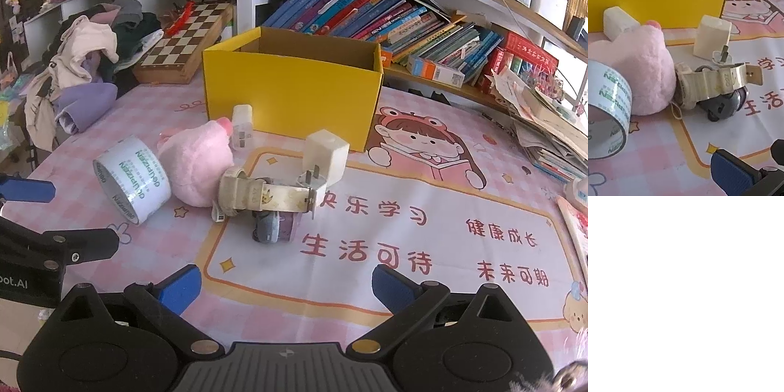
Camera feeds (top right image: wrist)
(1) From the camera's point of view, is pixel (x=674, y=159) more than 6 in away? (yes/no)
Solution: yes
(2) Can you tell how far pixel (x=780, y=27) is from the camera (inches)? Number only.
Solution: 19.6
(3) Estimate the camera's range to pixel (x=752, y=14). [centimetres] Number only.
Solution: 51.2
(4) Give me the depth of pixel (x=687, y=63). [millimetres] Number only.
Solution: 359
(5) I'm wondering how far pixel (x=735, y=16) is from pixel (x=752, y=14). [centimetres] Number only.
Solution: 4.9
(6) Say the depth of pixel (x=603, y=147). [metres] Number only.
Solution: 0.236
